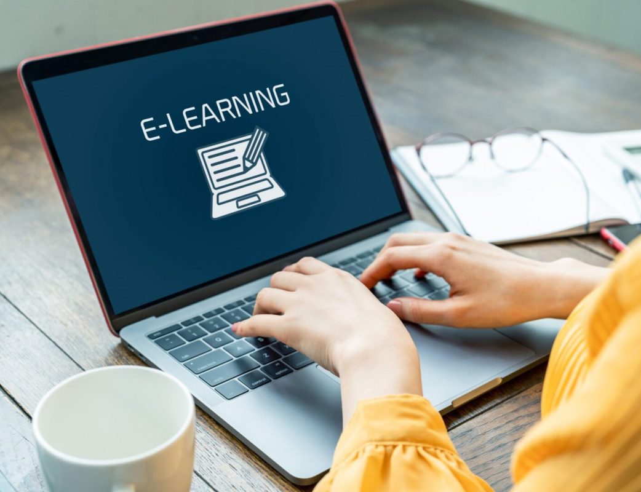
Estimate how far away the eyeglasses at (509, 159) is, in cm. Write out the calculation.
Opposite edges: (431, 181), (585, 177)
Real size ~ 12.9 cm
Size in pixels = sqrt((585 - 431)**2 + (181 - 177)**2) = 154 px
Focal length ~ 1720 px
Distance from the camera = focal length * real size / size in pixels = 1720 * 12.9 / 154 = 144.1 cm
